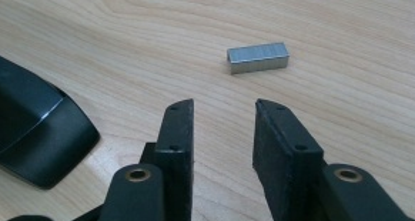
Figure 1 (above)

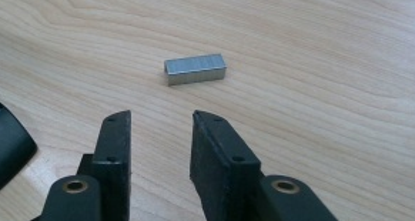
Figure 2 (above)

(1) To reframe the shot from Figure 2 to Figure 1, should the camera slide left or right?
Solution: left
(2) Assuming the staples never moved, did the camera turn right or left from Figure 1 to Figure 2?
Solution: right
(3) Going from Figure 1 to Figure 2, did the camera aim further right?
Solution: yes
